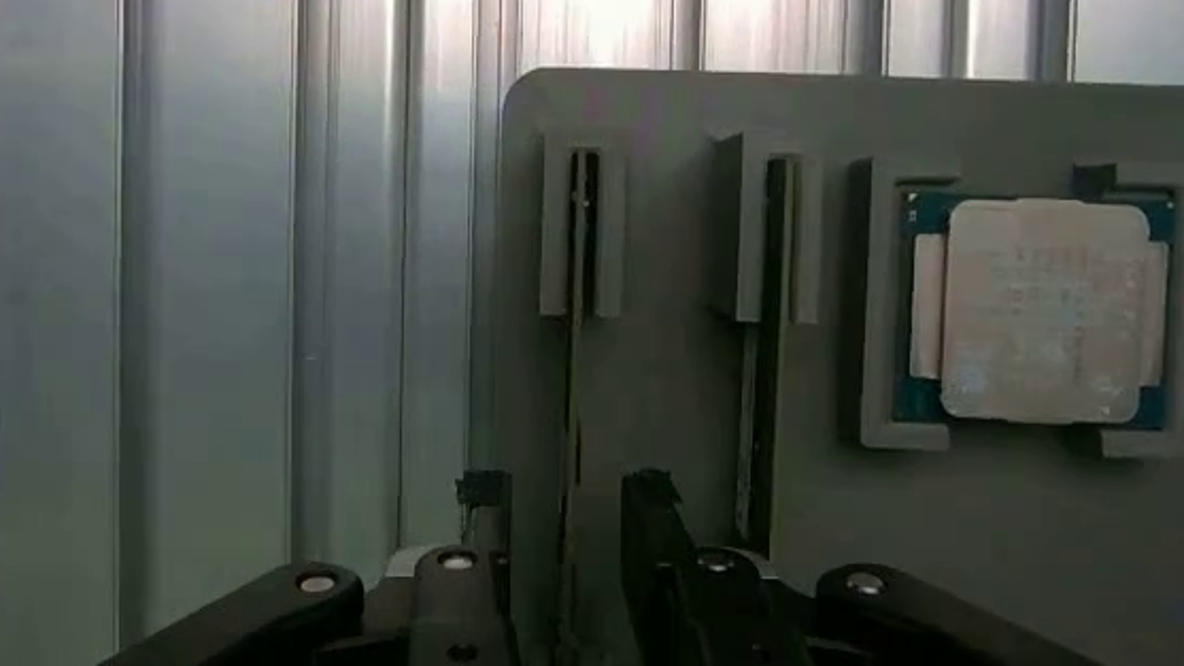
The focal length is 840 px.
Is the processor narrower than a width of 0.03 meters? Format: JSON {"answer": false}
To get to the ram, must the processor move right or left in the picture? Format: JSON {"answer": "left"}
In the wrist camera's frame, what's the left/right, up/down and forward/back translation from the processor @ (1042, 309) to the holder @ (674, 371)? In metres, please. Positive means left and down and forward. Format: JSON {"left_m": 0.068, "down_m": 0.014, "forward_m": 0.016}
